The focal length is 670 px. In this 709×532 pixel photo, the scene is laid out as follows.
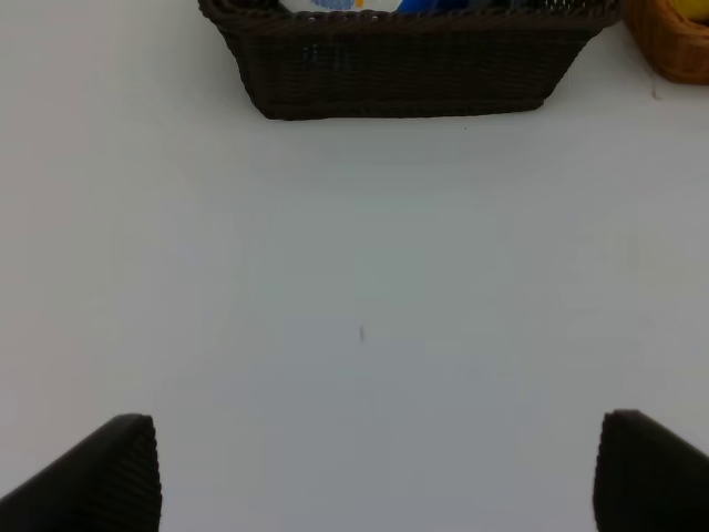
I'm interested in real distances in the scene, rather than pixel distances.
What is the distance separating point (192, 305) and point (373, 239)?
13.2cm

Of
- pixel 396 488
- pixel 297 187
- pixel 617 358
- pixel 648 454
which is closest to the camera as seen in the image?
pixel 648 454

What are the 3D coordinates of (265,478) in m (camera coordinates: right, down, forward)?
(-0.052, 0.114, 0.370)

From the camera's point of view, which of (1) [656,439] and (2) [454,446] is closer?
(1) [656,439]

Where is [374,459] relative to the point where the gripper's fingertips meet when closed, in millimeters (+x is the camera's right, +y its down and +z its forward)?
(5, 76, 256)

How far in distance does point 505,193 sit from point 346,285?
0.149 metres

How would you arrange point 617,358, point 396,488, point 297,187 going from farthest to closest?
point 297,187 > point 617,358 > point 396,488

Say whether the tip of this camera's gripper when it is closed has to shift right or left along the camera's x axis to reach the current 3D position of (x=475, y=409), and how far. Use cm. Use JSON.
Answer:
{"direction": "right", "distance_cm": 6.5}

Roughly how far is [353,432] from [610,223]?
0.251 metres

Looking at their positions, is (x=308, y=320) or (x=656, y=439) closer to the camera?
(x=656, y=439)

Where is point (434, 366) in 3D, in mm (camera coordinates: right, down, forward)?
(46, 59, 416)

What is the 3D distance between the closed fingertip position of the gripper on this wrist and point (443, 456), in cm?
27.4

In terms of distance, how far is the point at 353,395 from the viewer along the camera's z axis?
402 millimetres

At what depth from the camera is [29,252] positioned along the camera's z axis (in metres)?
0.447

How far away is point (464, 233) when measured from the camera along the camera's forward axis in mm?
482

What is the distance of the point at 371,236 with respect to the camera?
0.475 metres

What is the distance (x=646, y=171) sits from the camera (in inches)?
20.87

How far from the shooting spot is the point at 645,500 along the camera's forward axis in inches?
4.09

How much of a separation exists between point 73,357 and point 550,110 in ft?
1.349

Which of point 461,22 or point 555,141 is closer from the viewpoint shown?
point 461,22

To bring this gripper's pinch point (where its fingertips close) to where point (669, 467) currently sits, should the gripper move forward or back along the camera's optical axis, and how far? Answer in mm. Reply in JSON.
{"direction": "back", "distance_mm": 26}

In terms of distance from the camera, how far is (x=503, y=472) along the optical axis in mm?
380

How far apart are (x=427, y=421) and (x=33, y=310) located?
0.252 metres

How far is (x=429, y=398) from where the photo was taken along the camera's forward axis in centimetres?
40.4

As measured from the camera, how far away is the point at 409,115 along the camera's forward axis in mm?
545

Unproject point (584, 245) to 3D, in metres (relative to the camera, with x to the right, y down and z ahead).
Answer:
(0.160, -0.018, 0.482)
